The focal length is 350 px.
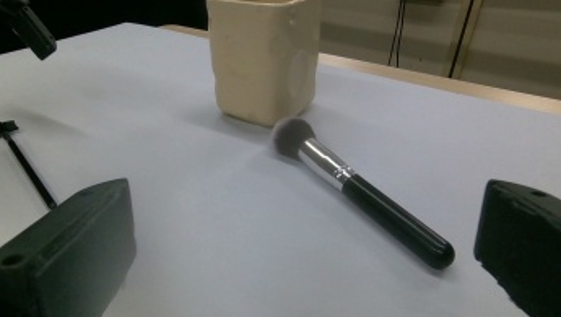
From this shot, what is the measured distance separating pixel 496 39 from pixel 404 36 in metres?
0.321

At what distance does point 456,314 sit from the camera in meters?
0.175

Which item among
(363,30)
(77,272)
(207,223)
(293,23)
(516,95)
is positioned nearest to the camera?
(77,272)

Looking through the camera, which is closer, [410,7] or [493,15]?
[493,15]

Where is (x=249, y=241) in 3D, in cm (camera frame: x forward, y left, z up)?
(21.5, 1.9, -5.1)

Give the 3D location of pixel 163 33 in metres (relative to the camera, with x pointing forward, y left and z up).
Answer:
(0.608, 0.202, 0.216)

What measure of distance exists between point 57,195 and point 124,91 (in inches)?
7.26

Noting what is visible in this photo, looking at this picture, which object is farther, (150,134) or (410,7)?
(410,7)

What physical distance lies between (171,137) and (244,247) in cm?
15.0

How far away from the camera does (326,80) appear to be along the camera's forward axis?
42.7cm

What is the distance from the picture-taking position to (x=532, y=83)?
129.0 centimetres

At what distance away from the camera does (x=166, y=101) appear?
0.379 meters

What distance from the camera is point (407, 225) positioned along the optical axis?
207 millimetres

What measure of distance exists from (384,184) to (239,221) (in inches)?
4.35

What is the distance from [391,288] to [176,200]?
14.9cm

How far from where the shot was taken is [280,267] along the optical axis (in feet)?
0.651

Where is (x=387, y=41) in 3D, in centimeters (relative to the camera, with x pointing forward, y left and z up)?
(146.2, -43.8, 47.8)

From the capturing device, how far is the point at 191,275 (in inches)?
7.60

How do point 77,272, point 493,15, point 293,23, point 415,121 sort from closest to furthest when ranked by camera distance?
point 77,272, point 293,23, point 415,121, point 493,15

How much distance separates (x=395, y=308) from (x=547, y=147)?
8.98 inches

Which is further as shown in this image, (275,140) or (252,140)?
(252,140)

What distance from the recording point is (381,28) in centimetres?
144.9

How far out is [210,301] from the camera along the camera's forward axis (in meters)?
0.180
